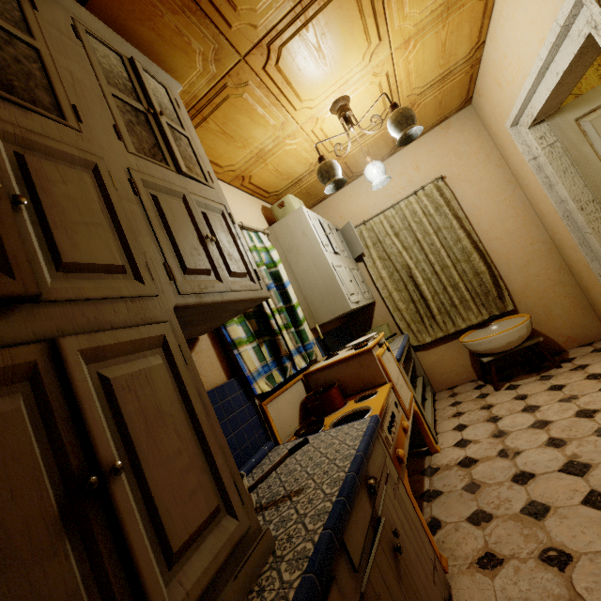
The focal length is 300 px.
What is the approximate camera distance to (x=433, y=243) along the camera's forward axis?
3615 millimetres

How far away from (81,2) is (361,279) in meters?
3.11

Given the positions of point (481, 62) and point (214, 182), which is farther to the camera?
point (481, 62)

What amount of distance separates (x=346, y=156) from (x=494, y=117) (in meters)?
1.52

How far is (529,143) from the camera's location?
106 inches

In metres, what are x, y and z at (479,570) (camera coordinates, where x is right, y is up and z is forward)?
(0.82, -1.24, 1.38)

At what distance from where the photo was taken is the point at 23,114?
778 mm

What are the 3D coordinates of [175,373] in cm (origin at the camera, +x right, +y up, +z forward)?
(-34, -20, 81)

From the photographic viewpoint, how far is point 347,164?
3.54 meters

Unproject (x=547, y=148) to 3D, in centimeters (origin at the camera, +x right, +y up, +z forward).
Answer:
(210, 129, 255)

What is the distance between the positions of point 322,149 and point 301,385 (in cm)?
229

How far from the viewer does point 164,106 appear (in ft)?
4.68

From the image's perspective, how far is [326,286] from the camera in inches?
113

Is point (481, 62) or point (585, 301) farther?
point (585, 301)

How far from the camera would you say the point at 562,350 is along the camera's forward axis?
3258 mm

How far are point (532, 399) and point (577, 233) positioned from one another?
1.50 metres

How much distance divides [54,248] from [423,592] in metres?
1.62

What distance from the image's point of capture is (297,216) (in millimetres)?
2949

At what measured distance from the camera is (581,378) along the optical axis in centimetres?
255

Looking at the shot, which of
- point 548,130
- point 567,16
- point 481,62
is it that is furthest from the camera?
point 481,62

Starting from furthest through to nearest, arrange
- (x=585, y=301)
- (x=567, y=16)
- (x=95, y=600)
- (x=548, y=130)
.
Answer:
(x=585, y=301) → (x=548, y=130) → (x=567, y=16) → (x=95, y=600)

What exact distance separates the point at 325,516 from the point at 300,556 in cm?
13

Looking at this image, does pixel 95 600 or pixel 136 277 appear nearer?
pixel 95 600
